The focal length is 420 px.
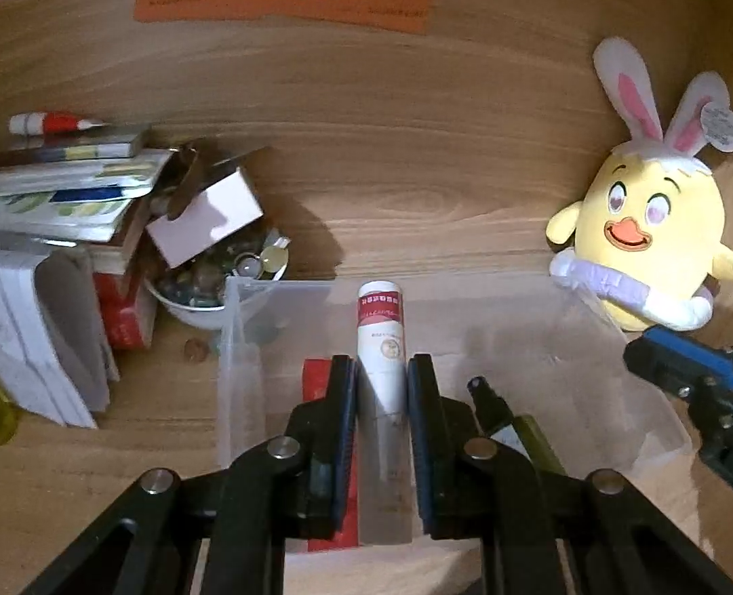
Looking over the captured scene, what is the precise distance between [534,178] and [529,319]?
0.507 ft

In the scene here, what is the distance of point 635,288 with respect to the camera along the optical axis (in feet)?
0.960

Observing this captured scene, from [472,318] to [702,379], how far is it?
179mm

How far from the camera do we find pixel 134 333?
0.827ft

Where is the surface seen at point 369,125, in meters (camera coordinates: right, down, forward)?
(0.002, -0.134, 0.307)

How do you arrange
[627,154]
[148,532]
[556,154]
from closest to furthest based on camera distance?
[148,532], [627,154], [556,154]

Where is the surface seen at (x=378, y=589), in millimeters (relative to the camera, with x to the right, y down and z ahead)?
(4, 161, 188)

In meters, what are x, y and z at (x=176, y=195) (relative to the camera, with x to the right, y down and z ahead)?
(-0.111, -0.057, 0.220)

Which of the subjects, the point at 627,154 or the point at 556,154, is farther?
the point at 556,154

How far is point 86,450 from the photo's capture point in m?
0.214

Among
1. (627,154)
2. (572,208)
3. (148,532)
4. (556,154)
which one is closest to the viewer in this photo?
(148,532)

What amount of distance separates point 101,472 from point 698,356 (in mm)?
335

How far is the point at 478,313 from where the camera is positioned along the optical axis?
0.295m

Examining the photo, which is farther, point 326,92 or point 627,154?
point 627,154

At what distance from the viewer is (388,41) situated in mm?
263

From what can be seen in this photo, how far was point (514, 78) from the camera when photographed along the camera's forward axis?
0.985 ft

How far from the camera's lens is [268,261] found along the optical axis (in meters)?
0.288

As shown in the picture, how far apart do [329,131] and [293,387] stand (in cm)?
19.2

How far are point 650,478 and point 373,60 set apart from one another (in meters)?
0.384

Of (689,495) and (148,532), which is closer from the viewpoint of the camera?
(148,532)

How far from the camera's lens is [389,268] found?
409 millimetres

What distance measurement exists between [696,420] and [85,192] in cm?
31.1

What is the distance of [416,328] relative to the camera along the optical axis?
0.291 meters
